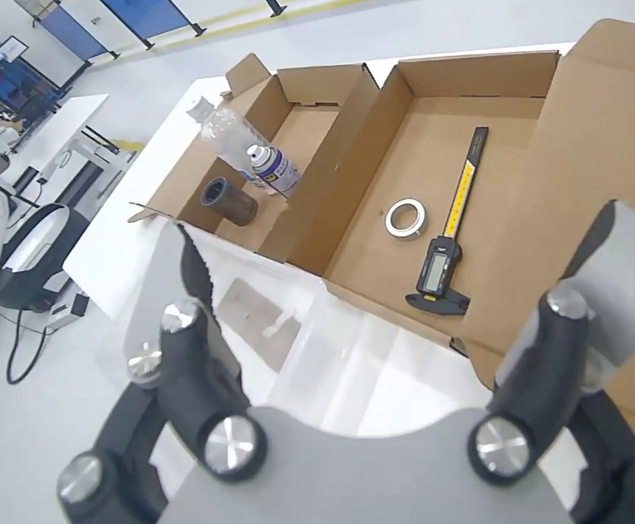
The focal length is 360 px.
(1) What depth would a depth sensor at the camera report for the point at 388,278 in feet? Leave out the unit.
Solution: 1.3
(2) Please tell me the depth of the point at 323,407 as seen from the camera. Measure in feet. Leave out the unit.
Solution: 1.3
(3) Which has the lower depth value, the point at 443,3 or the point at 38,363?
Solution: point at 443,3
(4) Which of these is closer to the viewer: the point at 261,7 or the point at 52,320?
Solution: point at 52,320
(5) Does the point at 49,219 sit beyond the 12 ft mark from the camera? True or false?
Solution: False.
